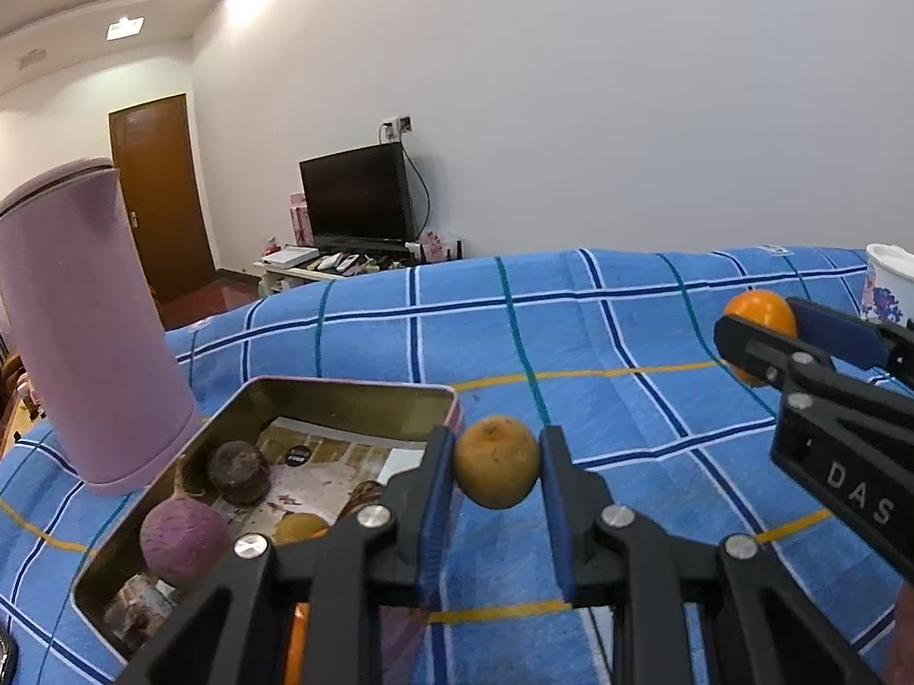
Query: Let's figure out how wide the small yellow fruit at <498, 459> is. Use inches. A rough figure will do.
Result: 1 in
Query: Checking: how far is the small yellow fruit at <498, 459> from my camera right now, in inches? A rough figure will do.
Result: 4 in
